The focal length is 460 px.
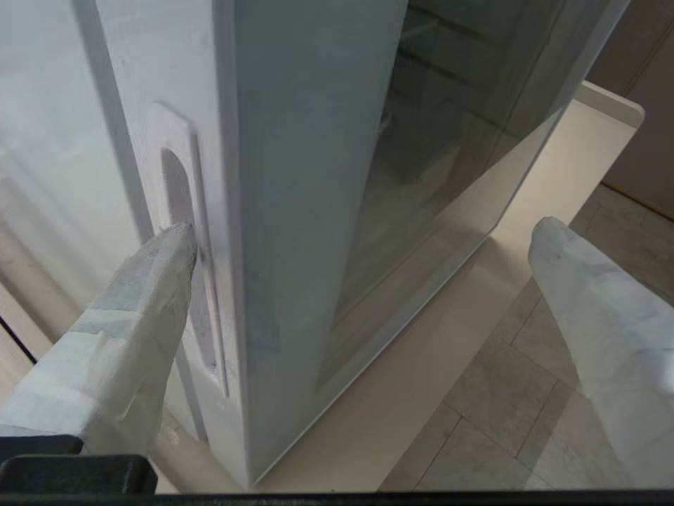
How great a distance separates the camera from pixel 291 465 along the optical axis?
13.74 inches

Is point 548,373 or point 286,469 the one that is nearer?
point 286,469

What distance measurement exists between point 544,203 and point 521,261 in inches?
4.76

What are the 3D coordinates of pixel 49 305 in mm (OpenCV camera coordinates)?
(-258, 47, 400)

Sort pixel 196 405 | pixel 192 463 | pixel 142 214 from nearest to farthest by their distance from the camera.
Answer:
pixel 142 214, pixel 196 405, pixel 192 463

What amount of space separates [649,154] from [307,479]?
2.155 meters

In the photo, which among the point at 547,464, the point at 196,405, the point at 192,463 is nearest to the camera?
the point at 196,405

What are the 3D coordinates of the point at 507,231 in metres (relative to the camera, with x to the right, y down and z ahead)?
(0.206, -0.026, 0.555)

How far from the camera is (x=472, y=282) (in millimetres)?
497

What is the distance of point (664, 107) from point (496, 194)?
6.189ft

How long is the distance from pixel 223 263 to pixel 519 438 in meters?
1.444

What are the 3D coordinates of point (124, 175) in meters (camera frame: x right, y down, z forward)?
(-0.068, -0.025, 0.143)

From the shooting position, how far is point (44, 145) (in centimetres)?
19.0

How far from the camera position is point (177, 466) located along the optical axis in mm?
337

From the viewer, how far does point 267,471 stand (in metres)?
0.325

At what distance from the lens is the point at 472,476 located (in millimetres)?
1246

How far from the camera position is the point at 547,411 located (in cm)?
140.8

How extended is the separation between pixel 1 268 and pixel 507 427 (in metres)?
1.344

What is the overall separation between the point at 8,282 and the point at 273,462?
30.0 centimetres

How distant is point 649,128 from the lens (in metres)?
1.866

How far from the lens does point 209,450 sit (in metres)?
0.347

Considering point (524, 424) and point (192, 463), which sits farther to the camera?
point (524, 424)
